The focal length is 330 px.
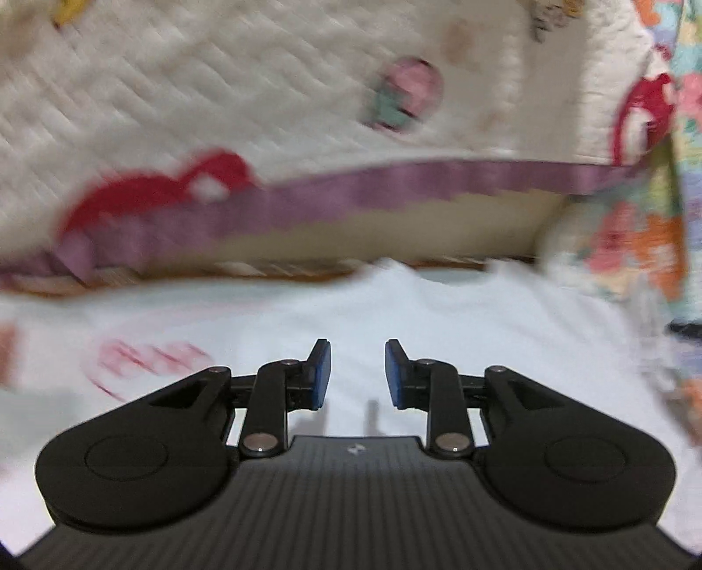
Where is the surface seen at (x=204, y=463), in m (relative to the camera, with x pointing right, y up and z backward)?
(-0.029, -0.037, -0.051)

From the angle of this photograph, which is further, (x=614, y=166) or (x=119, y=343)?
(x=614, y=166)

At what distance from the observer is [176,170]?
0.22m

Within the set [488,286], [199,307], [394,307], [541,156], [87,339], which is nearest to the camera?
[87,339]

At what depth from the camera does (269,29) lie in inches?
7.14

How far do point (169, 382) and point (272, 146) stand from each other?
0.19 metres

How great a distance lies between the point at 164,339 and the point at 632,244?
801 mm

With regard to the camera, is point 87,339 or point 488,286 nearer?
point 87,339

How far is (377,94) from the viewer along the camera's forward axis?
24.6 centimetres

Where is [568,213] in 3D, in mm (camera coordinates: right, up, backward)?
(361, 95, -463)

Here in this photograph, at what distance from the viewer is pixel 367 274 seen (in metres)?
0.35

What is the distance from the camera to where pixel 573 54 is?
27.0 cm

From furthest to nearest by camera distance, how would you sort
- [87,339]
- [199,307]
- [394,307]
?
[394,307] > [199,307] > [87,339]

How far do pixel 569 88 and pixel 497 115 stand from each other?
0.14 meters

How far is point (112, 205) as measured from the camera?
209 mm

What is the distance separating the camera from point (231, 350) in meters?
0.23

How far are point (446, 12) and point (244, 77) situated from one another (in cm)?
18.1

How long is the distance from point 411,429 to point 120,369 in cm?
20.9

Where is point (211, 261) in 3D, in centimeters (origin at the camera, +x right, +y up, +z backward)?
(-13.1, 0.8, -28.5)

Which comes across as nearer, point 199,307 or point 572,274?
point 199,307

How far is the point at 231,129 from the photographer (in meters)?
0.22

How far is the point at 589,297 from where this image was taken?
0.45 meters

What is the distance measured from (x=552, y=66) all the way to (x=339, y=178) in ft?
0.95
